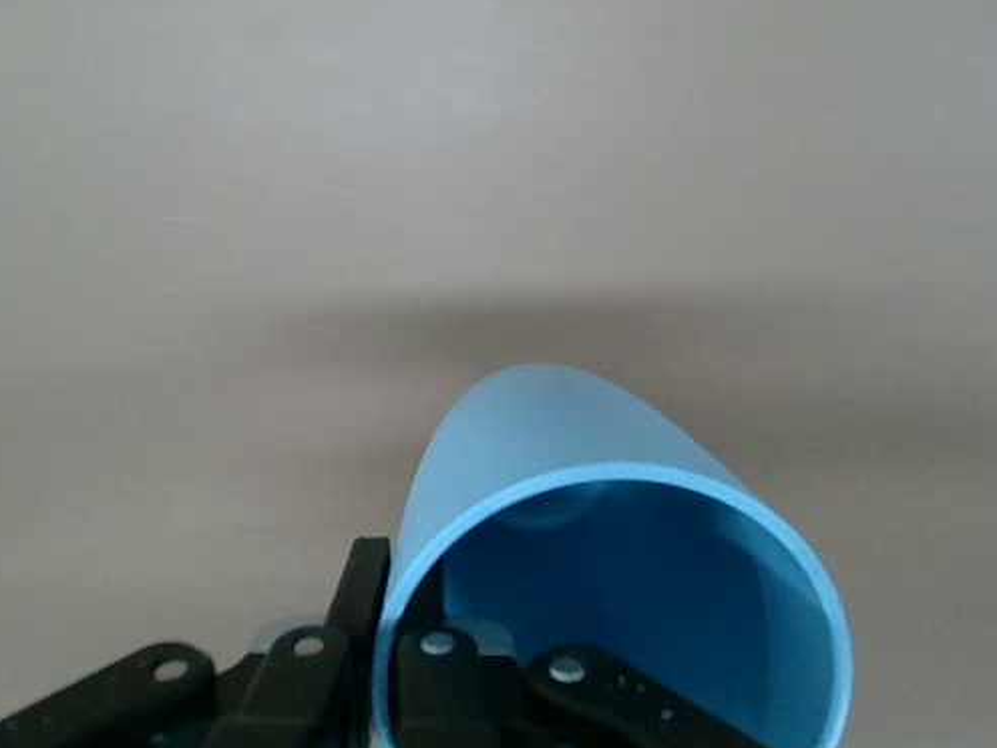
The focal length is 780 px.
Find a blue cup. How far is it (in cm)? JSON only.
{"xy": [577, 517], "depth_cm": 24.3}
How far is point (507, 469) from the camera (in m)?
0.131
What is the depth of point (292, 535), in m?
0.381
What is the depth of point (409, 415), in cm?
36.9
